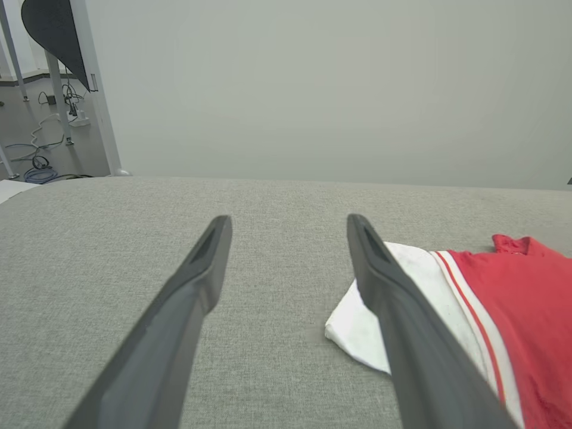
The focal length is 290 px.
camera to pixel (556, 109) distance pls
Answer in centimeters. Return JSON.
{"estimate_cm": 63.0}
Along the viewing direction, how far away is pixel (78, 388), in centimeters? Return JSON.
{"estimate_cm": 17.7}
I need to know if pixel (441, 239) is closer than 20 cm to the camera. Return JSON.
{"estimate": false}
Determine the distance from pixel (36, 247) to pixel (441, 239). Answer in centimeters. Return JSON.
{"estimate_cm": 42.7}
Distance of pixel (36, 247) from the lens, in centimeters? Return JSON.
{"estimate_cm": 27.7}
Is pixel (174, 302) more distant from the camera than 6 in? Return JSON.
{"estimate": false}
